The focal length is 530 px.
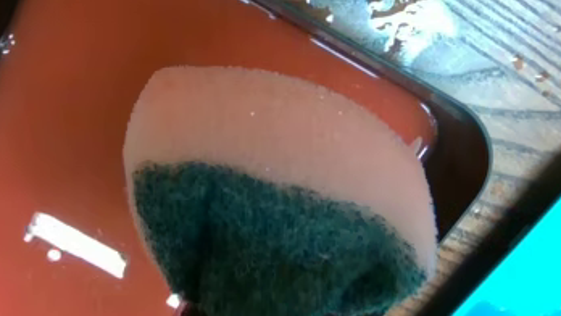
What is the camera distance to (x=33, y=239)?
0.761 ft

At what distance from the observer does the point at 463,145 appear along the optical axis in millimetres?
199

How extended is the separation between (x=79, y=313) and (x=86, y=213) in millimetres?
54

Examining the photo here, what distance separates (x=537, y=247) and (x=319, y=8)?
0.461 feet

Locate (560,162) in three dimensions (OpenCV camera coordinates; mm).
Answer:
(116, 1, 229)

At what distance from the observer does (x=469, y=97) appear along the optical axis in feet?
0.715

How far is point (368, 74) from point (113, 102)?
10.4cm

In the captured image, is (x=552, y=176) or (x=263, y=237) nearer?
(x=263, y=237)

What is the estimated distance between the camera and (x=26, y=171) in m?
0.220

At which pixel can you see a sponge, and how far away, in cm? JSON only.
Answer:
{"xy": [281, 210], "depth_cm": 7.7}

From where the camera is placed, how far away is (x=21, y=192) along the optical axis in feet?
0.733

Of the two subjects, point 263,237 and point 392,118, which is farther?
point 392,118

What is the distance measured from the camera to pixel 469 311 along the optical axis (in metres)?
0.249

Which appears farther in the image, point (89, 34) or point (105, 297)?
point (105, 297)

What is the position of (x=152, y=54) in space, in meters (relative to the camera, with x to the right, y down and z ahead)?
(-0.051, -0.042, 0.204)

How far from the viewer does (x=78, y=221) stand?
9.04 inches

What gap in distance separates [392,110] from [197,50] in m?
0.082

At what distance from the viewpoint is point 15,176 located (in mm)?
221

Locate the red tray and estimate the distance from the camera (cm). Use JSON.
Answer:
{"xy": [24, 178], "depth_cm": 22.1}
